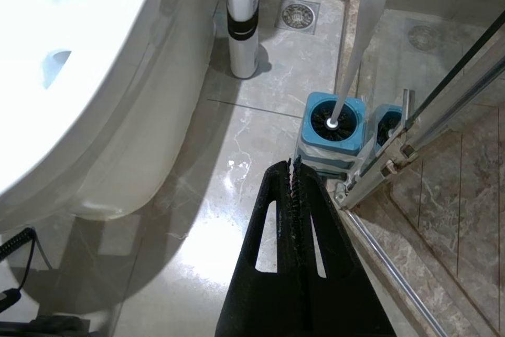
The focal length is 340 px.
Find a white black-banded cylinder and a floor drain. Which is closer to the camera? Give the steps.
White black-banded cylinder: pixel (243, 36), depth: about 65.6 cm
Floor drain: pixel (297, 14), depth: about 85.8 cm
Comparison: 65.6 < 85.8
Closer: white black-banded cylinder
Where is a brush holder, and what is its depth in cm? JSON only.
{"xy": [333, 123], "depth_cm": 57.1}
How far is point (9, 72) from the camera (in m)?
0.502
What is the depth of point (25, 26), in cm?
50.4
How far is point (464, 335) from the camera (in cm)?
59.3
